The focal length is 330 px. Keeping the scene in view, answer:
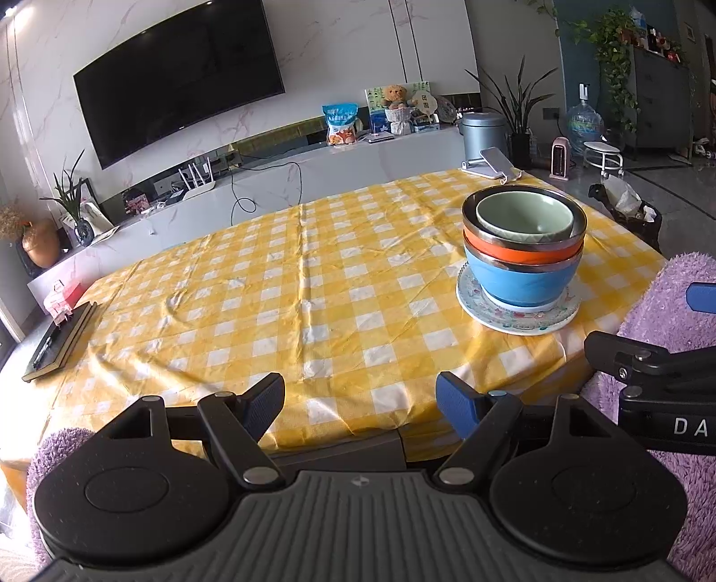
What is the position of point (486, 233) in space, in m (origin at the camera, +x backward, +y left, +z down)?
(-0.270, -0.110, -0.056)

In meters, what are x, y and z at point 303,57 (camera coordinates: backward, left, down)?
(-1.480, 0.310, -1.340)

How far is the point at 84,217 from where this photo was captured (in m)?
1.575

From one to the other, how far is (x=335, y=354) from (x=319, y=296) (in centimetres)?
11.4

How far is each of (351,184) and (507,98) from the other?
119.5 cm

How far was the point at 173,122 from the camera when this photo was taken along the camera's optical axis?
1.464 metres

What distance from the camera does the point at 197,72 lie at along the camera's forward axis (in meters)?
1.334

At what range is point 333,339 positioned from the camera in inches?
14.43

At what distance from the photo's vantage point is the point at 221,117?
1592 millimetres

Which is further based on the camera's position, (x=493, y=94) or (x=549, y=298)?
(x=493, y=94)

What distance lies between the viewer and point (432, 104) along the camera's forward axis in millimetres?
1685

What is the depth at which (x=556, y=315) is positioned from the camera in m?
0.302

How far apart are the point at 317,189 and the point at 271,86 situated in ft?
2.114

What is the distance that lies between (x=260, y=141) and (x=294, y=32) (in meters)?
0.692

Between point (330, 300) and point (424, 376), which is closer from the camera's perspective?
point (424, 376)

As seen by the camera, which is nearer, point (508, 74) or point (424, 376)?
point (424, 376)

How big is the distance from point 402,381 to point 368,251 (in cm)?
25.4

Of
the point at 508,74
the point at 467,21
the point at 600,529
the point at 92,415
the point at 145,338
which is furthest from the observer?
the point at 508,74

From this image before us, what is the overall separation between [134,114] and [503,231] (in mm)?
2036

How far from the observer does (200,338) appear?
415 mm

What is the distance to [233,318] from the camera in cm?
43.7

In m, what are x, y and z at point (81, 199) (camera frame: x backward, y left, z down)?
(-1.554, 1.822, -0.651)

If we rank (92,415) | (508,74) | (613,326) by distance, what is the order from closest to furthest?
(613,326) < (92,415) < (508,74)
